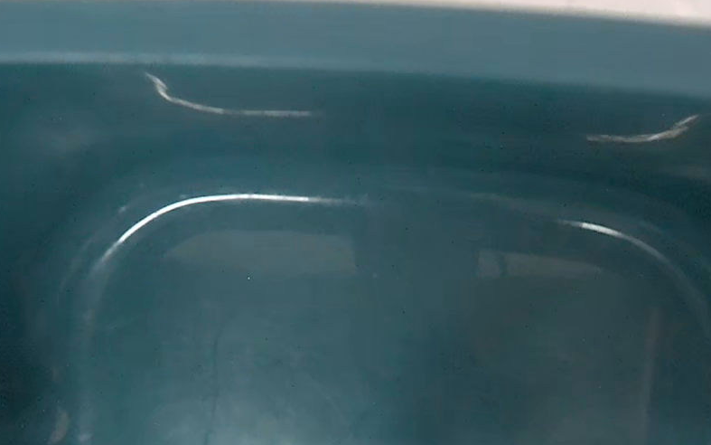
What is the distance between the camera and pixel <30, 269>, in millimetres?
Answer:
112
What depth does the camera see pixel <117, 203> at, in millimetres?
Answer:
115
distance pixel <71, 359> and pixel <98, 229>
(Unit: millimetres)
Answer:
27
